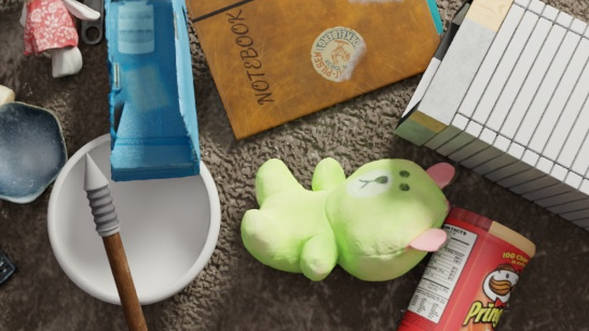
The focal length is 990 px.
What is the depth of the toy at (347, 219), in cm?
96.3
